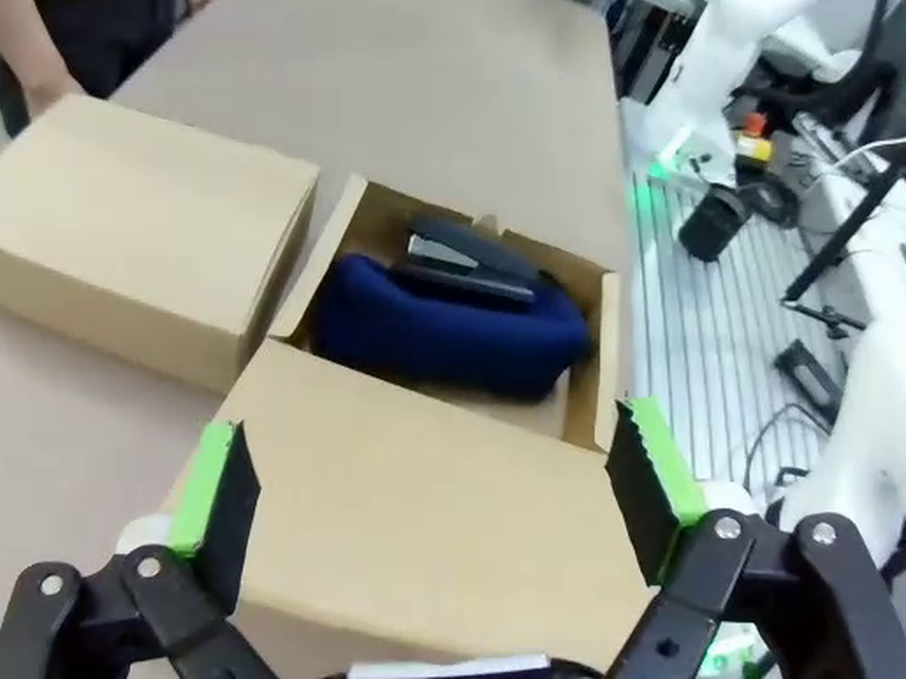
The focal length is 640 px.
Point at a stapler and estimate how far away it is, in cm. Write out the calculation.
Pixel: (454, 264)
Edge pixels: (408, 251), (538, 281)
Size in the image = √((538 − 408)² + (281 − 251)²) = 133 px
Real size ≈ 11.0 cm
Distance = focal length × real size ÷ size in the image = 640 × 11.0 ÷ 133 = 52.9 cm
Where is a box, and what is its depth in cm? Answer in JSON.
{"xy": [141, 234], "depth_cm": 42.1}
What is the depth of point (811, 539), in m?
0.081
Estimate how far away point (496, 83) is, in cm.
84.2
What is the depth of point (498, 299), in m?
0.509
